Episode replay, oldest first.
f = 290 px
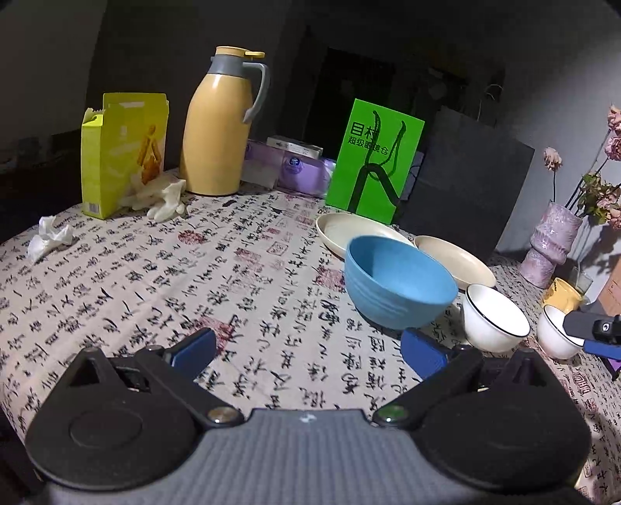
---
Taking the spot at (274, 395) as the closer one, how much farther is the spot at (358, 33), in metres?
It's 3.12 metres farther away.
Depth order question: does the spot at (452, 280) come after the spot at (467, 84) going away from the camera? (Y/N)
N
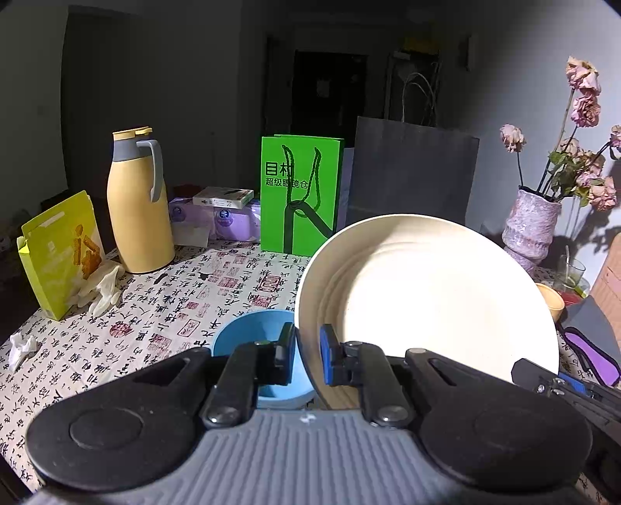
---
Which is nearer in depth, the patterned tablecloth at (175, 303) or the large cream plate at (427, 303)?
The large cream plate, it seems.
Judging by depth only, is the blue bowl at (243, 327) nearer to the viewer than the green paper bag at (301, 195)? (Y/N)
Y
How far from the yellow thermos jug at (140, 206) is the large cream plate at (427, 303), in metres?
Just about 0.56 metres.
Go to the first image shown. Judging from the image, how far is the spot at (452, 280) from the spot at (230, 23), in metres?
Close to 3.19 metres.
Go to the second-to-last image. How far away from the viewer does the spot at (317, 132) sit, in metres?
Somewhere near 4.38 metres.
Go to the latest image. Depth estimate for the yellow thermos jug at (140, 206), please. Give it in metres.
Roughly 0.52 metres.
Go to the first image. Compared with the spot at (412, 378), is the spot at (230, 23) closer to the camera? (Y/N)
N
